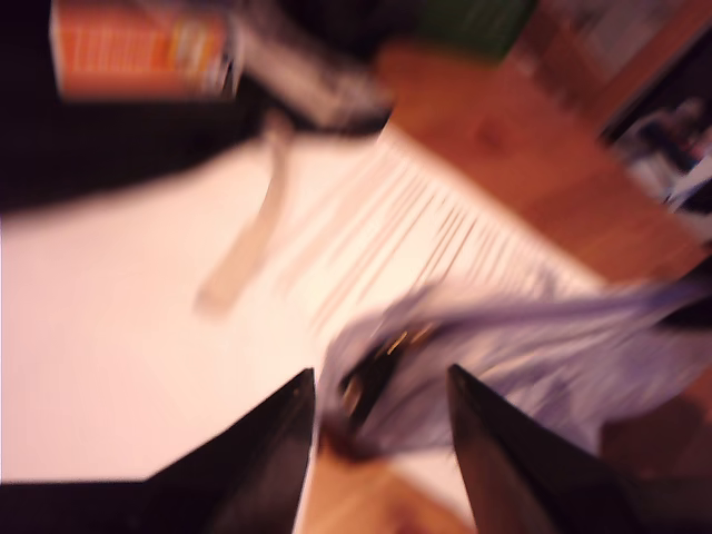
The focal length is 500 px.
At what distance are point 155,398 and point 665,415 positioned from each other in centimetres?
28.0

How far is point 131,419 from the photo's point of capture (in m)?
0.177

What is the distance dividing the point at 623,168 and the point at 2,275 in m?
0.492

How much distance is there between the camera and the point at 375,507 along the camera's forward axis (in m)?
0.192

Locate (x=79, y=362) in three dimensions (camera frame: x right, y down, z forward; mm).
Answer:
(-102, 32, 181)

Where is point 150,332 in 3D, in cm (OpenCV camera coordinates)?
(-8.3, 2.3, 19.8)

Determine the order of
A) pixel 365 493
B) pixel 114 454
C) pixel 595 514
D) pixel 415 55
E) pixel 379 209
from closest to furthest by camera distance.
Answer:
pixel 595 514 < pixel 114 454 < pixel 365 493 < pixel 379 209 < pixel 415 55

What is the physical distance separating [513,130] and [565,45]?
0.234m

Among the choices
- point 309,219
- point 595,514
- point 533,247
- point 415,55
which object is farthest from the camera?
point 415,55

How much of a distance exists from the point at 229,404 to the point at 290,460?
9.6 cm

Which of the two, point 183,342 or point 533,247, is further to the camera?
point 533,247

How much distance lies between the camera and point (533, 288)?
1.026 feet

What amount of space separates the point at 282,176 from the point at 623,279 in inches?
10.10

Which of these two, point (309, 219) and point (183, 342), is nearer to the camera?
point (183, 342)

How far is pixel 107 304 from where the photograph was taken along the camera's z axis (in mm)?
197

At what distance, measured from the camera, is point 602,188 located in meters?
0.440

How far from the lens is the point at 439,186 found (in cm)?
33.8

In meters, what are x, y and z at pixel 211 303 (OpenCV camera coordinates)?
(-0.065, 0.013, 0.215)

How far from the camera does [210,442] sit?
0.306ft

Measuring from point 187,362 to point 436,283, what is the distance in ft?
0.457

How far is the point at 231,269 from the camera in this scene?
0.229m

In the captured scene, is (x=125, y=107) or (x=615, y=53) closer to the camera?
(x=125, y=107)

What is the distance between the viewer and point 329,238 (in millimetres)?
264
